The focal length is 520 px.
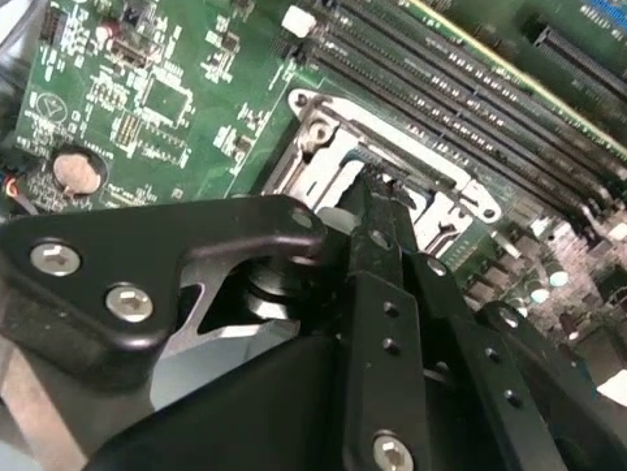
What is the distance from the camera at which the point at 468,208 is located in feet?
0.707

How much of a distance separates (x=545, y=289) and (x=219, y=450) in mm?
207

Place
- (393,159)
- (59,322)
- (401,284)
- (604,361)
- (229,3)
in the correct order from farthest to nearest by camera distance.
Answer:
(604,361) → (393,159) → (229,3) → (401,284) → (59,322)

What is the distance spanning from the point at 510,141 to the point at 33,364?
18.0 centimetres

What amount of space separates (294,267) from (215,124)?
12.1 cm

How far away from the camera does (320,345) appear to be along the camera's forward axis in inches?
3.37

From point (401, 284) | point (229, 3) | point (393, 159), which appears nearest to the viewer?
point (401, 284)

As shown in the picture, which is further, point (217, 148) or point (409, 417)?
point (217, 148)

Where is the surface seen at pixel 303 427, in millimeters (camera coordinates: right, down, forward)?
(-1, 26, 70)

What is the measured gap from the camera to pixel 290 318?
0.366ft

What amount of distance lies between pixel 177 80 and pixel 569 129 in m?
0.153

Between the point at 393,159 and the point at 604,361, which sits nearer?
the point at 393,159

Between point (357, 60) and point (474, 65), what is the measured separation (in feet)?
0.140

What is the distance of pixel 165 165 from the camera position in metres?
0.225

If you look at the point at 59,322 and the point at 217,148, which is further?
the point at 217,148

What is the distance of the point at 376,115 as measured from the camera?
20.1 centimetres

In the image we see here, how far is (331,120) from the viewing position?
0.199 meters

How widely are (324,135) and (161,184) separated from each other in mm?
78

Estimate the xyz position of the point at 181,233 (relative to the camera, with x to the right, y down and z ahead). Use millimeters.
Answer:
(-22, 0, 89)

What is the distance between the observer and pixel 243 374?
0.074 metres

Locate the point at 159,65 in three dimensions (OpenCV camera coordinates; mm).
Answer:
(-59, -65, 201)

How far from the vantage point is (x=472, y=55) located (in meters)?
0.181

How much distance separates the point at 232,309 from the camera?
0.108 meters
